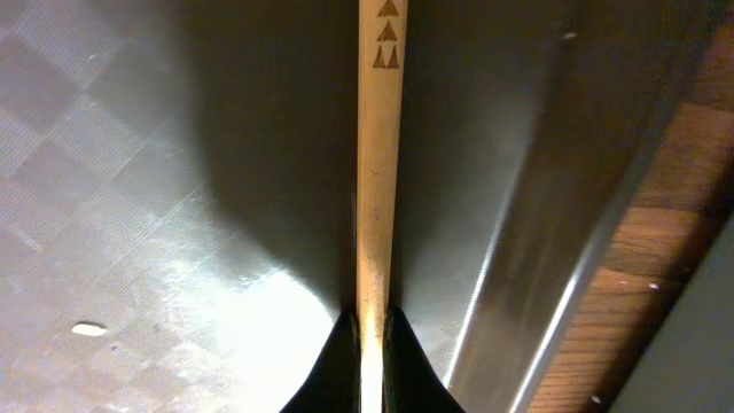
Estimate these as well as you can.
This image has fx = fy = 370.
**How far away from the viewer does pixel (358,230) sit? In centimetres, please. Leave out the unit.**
8.0

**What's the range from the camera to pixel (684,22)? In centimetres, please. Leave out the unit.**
6.7

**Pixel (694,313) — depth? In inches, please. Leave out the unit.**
3.7

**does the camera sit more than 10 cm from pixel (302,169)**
no

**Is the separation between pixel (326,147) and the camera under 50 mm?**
no

